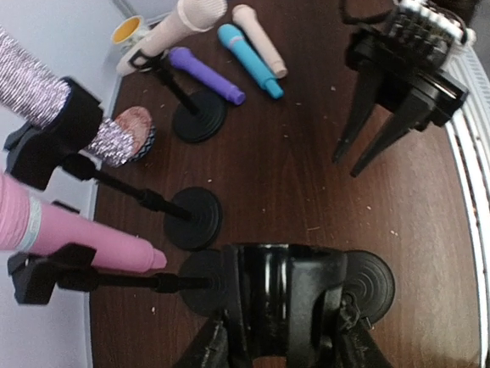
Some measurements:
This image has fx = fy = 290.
For pointing straight at the pink microphone @ (x=36, y=227), is the needed shift up or down in the camera frame?
Answer:
Shift up, then it points at the pink microphone @ (x=36, y=227).
Compute the distance along the gripper's forward axis from the finger tips to the pink microphone @ (x=36, y=227). Round it.
Answer:
That'd be 3 centimetres.
Give the horizontal offset in the image from the fingertips to the pink microphone @ (x=36, y=227). Round it.
Answer:
Just about 13 centimetres to the left.
